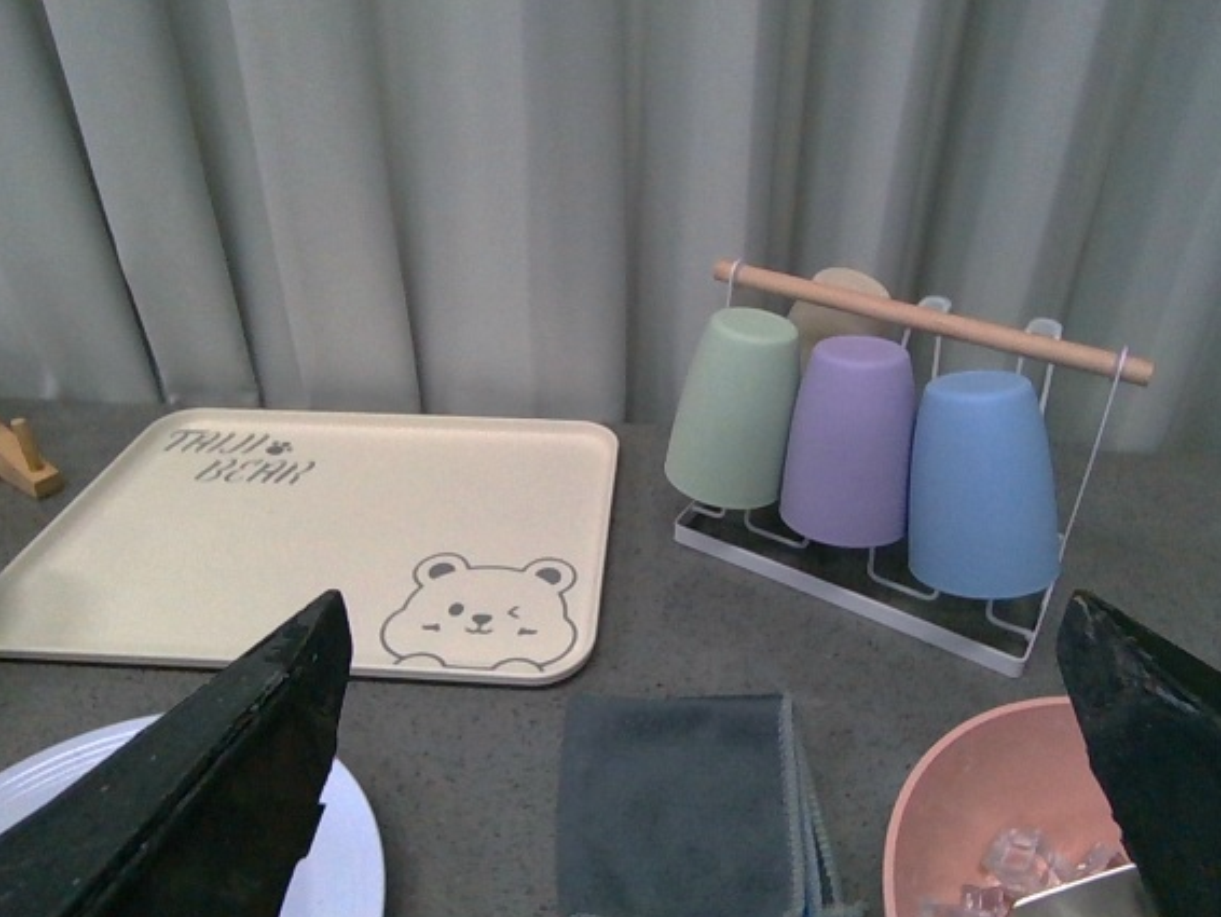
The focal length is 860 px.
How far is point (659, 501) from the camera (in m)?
0.639
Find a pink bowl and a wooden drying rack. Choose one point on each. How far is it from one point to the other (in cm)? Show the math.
Pink bowl: pixel (1012, 767), depth ≈ 35.2 cm
Wooden drying rack: pixel (1055, 350), depth ≈ 45.9 cm
Offset across the image ≈ 19.5 cm
Depth offset = 45.9 − 35.2 = 10.7 cm
Straight-line distance = √(offset across the image² + depth offset²) = √(19.5² + 10.7²) = 22.2 cm
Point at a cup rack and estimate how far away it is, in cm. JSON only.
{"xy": [868, 583], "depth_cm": 53.8}
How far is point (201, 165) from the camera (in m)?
0.650
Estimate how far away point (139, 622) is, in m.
0.520
